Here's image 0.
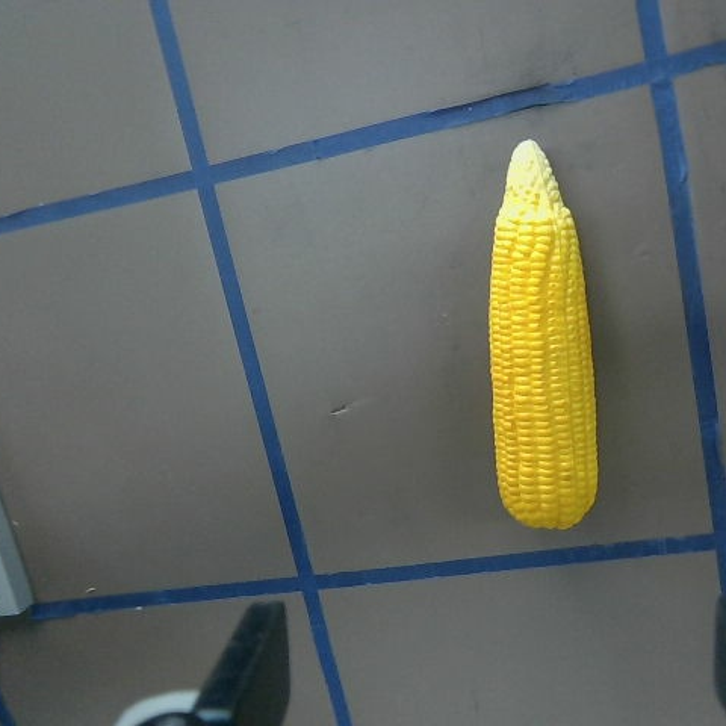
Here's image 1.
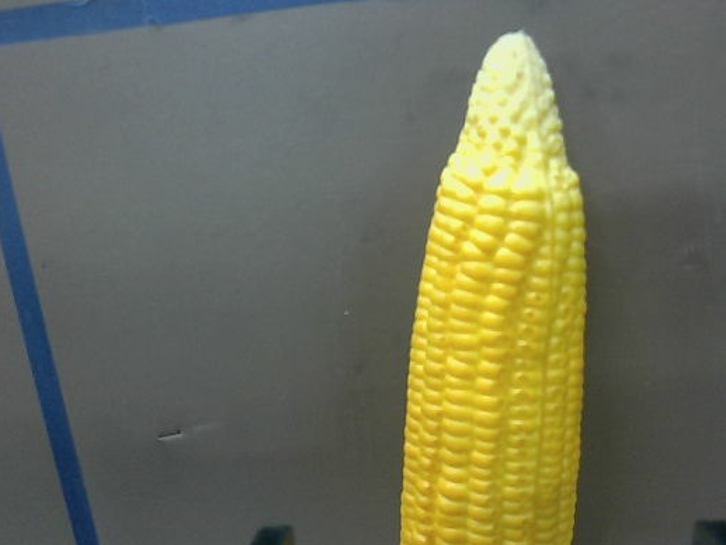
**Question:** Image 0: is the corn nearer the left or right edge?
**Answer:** Right.

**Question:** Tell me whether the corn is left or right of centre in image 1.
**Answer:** Right.

